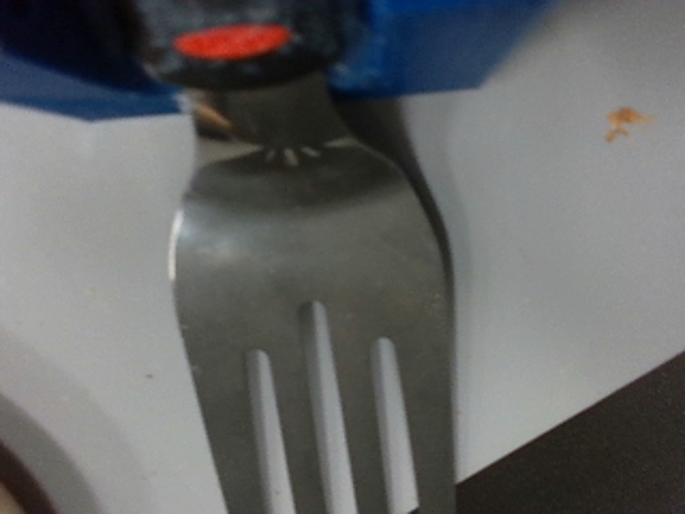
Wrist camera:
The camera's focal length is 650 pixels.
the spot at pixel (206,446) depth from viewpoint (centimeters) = 11.8
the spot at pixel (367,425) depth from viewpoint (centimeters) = 11.4
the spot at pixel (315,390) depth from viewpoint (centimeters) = 11.2
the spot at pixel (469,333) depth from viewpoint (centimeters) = 10.9
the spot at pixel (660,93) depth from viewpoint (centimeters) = 9.3
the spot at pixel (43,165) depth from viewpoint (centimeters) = 9.8
